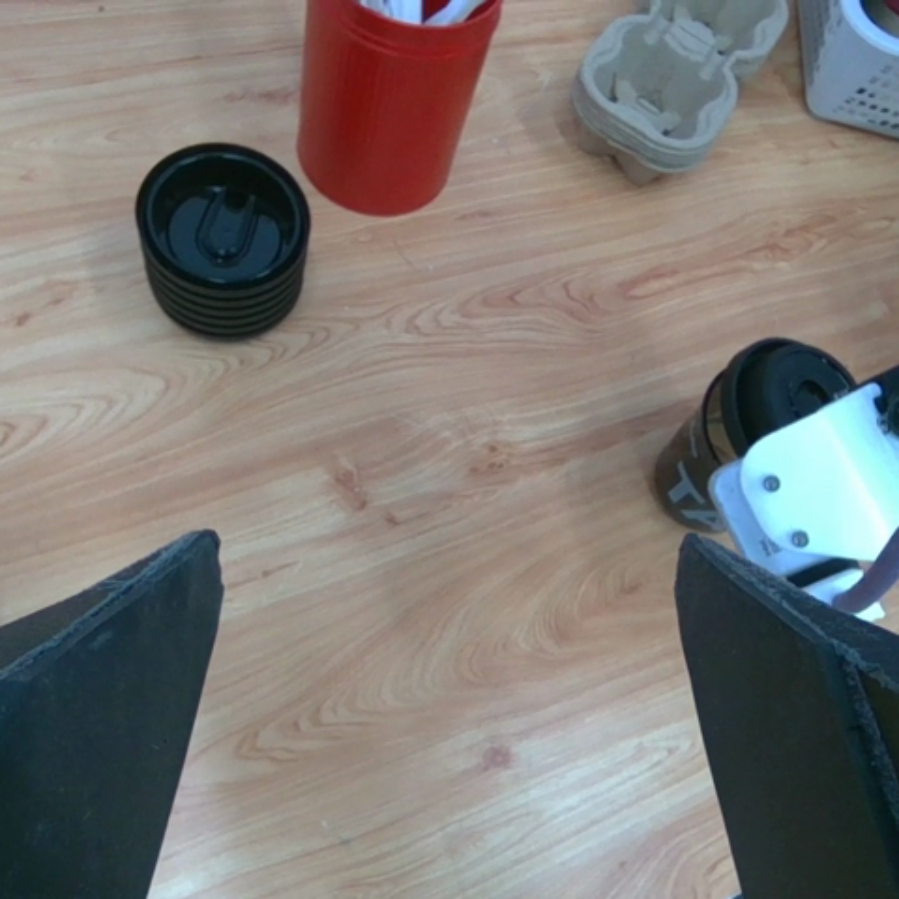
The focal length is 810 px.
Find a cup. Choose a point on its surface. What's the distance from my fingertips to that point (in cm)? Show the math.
Where the fingertips would meet: pixel (446, 557), depth ~ 14.9 cm
Cup: pixel (392, 70), depth ~ 42.5 cm
Forward = object depth - fingertip depth = 42.5 - 14.9 = 27.6 cm
Right of the fingertips ~ -3.1 cm
Down from the fingertips ~ -22.3 cm
Distance = sqrt(forward**2 + right**2 + down**2) = sqrt(27.6**2 + (-3.1)**2 + (-22.3)**2) = 35.6 cm
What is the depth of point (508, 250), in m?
0.55
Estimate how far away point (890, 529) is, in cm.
25.1
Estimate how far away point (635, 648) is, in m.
0.47
